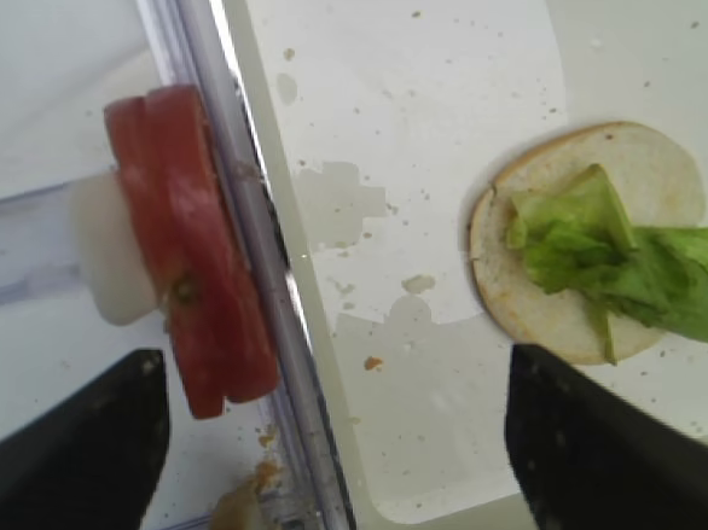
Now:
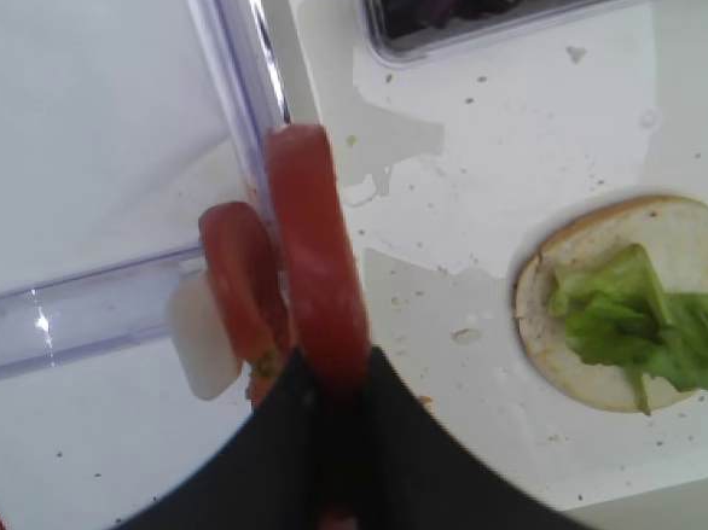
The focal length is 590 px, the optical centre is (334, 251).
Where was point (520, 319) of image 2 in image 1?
[475, 261]
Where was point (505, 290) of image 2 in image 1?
[458, 231]
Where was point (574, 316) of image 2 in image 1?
[534, 248]
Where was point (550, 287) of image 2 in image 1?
[506, 221]
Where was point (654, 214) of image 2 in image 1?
[610, 136]
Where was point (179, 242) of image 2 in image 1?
[84, 171]
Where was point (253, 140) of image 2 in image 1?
[176, 48]
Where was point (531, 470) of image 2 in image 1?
[490, 443]
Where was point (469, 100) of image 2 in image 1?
[416, 12]
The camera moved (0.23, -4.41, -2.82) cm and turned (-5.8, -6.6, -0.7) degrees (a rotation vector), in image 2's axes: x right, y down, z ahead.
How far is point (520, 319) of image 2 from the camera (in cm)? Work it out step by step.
Match in image 1: (475, 261)
Lens distortion: small
Corrected for the turn = (475, 261) rotated by (5.8, 6.6, 0.7) degrees = (550, 203)
Disparity in y = 203 − 319 = -116 px
Pixels from centre = 203 − 251 = -48 px
Depth = (focal length × move down − pixels from centre × move ahead) ÷ disparity = (590 × (-4.41) − (-48) × (-2.82)) ÷ (-116) = (-2601.9 − 135.36) ÷ (-116) = -2737.26 ÷ (-116) = 23.6 cm
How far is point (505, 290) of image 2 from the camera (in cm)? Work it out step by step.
Match in image 1: (458, 231)
Lens distortion: small
Corrected for the turn = (458, 231) rotated by (5.8, 6.6, 0.7) degrees = (533, 171)
Disparity in y = 171 − 290 = -119 px
Pixels from centre = 171 − 251 = -80 px
Depth = (focal length × move down − pixels from centre × move ahead) ÷ disparity = (590 × (-4.41) − (-80) × (-2.82)) ÷ (-119) = (-2601.9 − 225.6) ÷ (-119) = -2827.5 ÷ (-119) = 23.8 cm
